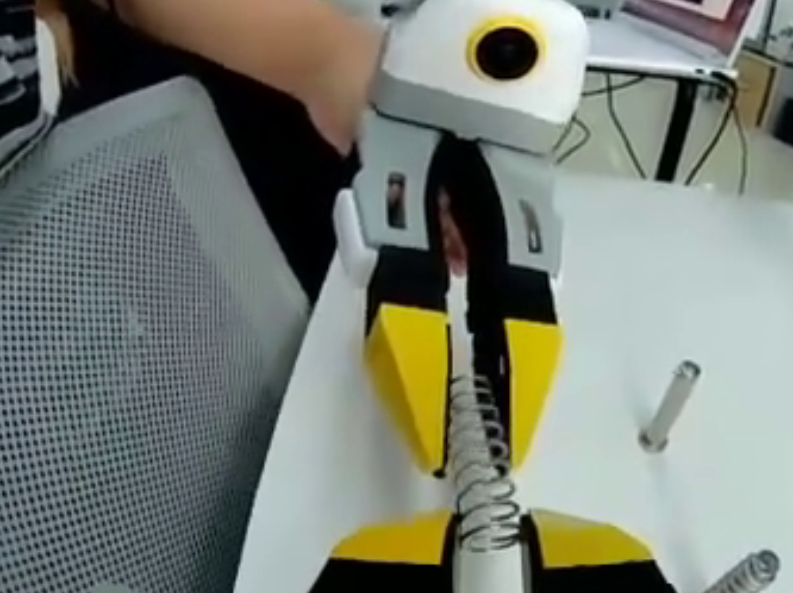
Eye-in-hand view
[request] After turning the printed photo 360 degrees, which side of the coil spring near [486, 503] is the laptop on, left or right?
[reply] right
[request] Suppose the laptop and the coil spring were aligned directly in front of the lens, one behind the other. Which would be hidden, the coil spring or the laptop?
[reply] the laptop
[request] Suppose a depth sensor's output is colored so far things are bright and near things are dark. Which of the coil spring or the laptop shows up darker?
[reply] the coil spring
[request] To move the view from the laptop over to the coil spring, should the frame pan right or left?
[reply] left
